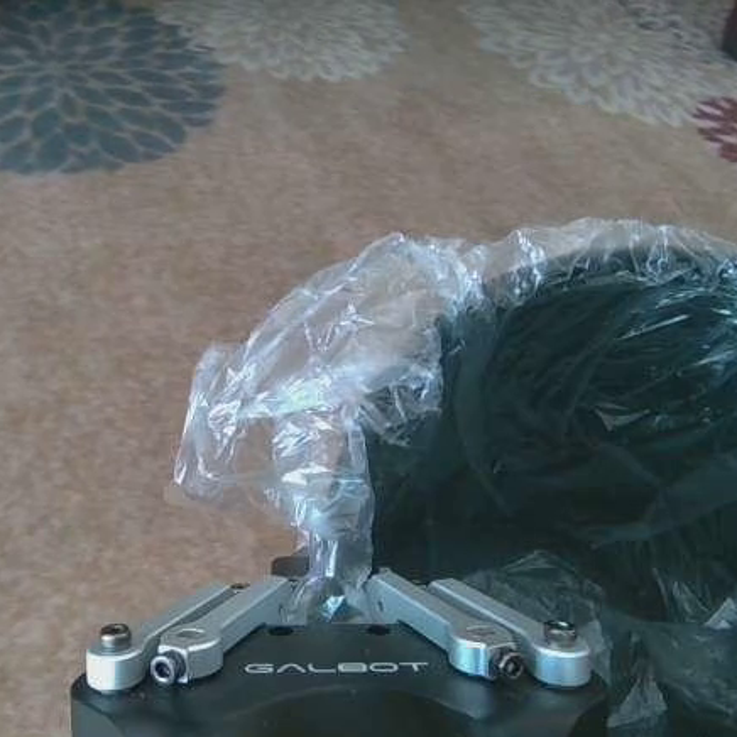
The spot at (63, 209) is 0 millimetres above the floor.
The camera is 425 millimetres above the floor.
